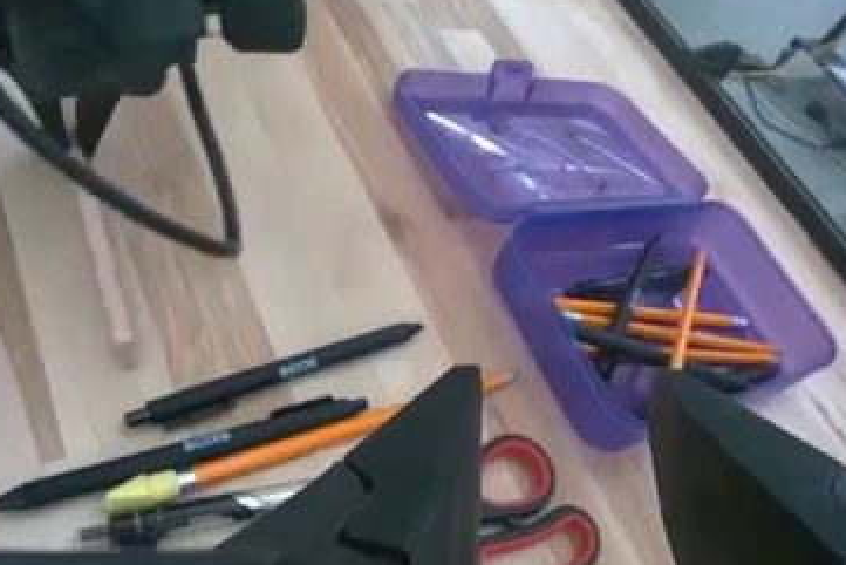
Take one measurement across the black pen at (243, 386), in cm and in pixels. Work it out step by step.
Physical span ≈ 14.0 cm
Edge pixels: (128, 423), (418, 332)
Apparent span = sqrt((418 - 128)^2 + (423 - 332)^2) = 304 px
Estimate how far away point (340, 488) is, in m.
0.069
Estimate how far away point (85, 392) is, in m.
0.296
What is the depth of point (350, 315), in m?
0.379
